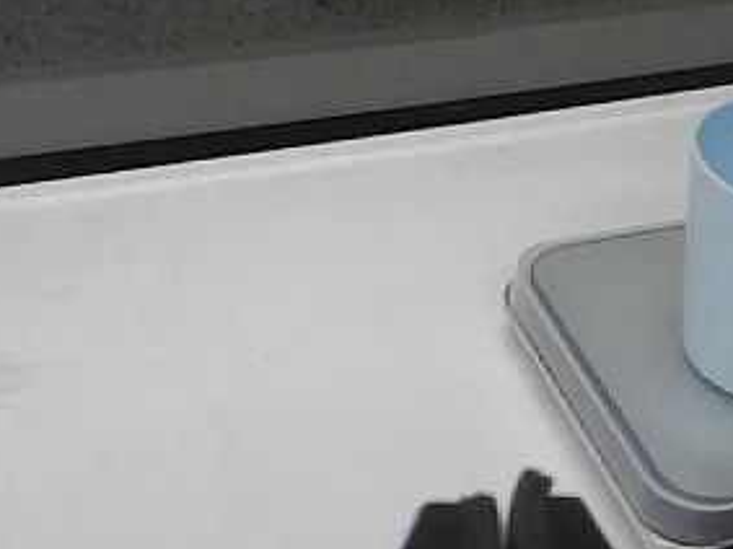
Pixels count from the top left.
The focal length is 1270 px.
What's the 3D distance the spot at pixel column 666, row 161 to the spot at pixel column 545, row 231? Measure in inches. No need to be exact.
4 inches
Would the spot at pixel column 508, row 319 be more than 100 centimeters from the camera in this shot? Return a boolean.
false
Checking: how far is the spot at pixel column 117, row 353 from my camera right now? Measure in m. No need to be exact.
0.49 meters
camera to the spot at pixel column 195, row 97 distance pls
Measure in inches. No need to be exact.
23 inches
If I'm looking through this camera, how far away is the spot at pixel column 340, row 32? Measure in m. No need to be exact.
0.58 meters
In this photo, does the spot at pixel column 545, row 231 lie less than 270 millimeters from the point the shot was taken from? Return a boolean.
false
